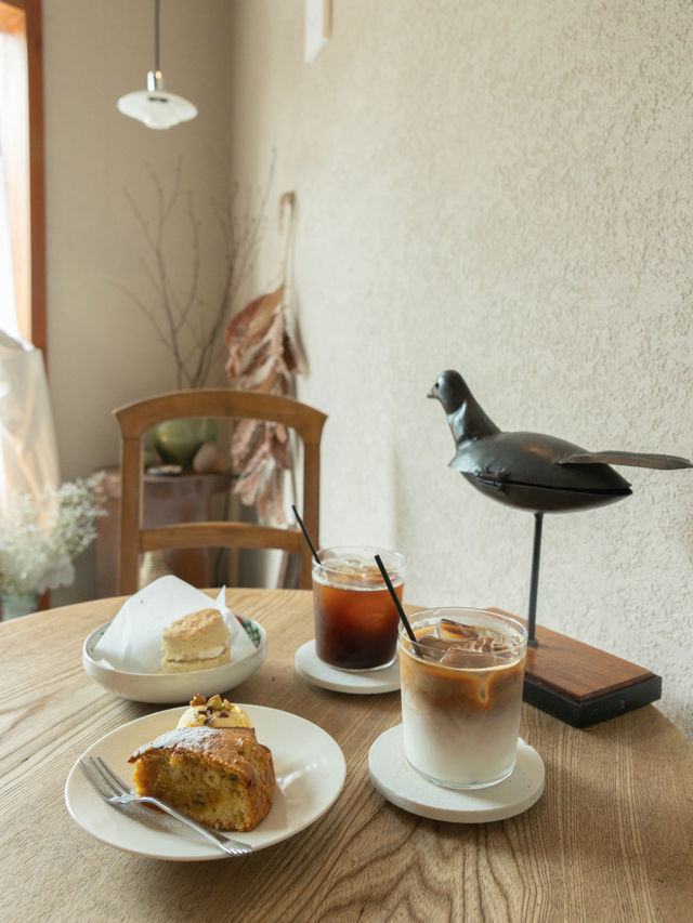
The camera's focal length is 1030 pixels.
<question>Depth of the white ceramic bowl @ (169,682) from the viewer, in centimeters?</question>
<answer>75.8 cm</answer>
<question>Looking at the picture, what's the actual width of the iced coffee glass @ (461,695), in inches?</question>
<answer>3.0 in</answer>
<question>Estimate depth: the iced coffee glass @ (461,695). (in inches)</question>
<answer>26.2 in</answer>
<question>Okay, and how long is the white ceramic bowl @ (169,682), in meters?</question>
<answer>0.124 m</answer>
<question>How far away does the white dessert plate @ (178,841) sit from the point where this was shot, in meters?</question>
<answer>0.605 m</answer>
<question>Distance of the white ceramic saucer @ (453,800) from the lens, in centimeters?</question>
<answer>66.1 cm</answer>
